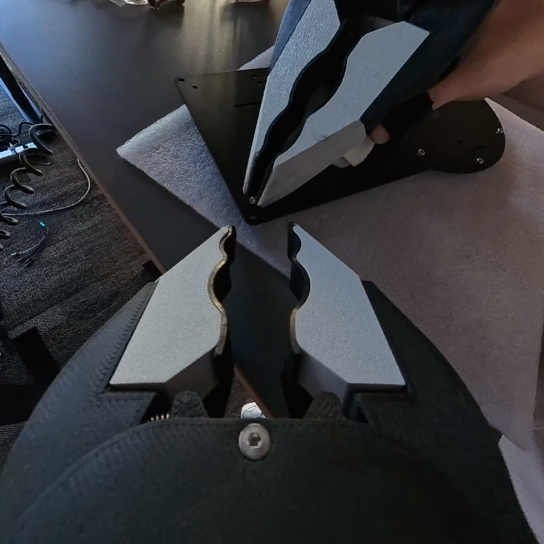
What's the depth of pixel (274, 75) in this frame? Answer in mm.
About 135 mm
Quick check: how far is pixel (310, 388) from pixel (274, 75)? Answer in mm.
About 148 mm
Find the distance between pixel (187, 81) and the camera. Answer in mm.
About 181 mm
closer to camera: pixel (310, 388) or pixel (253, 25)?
Pixel (310, 388)
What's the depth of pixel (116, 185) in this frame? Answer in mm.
About 152 mm
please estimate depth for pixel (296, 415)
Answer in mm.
About 134 mm
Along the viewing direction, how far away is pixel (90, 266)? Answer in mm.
About 1123 mm
